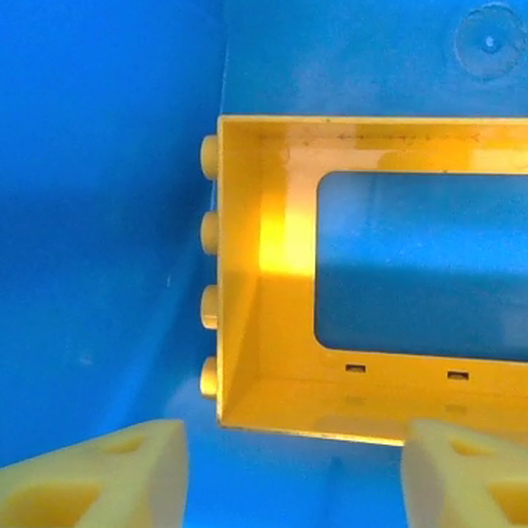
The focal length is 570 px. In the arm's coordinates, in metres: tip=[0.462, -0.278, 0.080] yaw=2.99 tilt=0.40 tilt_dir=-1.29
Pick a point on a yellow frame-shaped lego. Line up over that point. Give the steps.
Yellow frame-shaped lego: at (265, 312)
Spot straight below the gripper: (328, 365)
Offset right in the picture ≈ -0.015 m
Offset up in the picture ≈ 0.013 m
Picture right, in the arm's axes = (cos(yaw), sin(yaw)) = (cos(2.99), sin(2.99)) = (-0.989, 0.151)
Picture up, in the arm's axes = (-sin(yaw), cos(yaw)) = (-0.151, -0.989)
Move = offset right * picture right + offset up * picture up = -0.015 * (-0.989, 0.151) + 0.013 * (-0.151, -0.989) = (0.013, -0.015) m
Goal = tip + move = (0.462, -0.278) + (0.013, -0.015) = (0.475, -0.293) m
Distance to move = sqrt(0.013^2 + (-0.015)^2) = 0.01985 m
Already lined up (within 0.02 m)? 0.01985 < 0.02, so yes
